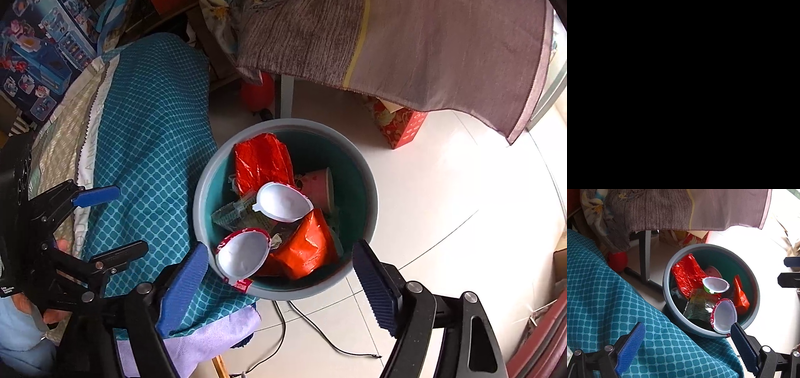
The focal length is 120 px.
Comparing how far the brown tablecloth at (690, 194) and the teal patterned cloth at (592, 292) are from the camera, the farther is the brown tablecloth.
The distance between the lens and the point at (712, 337) is 7.8 inches.
The scene depth at the point at (706, 344) is 9.8 inches.
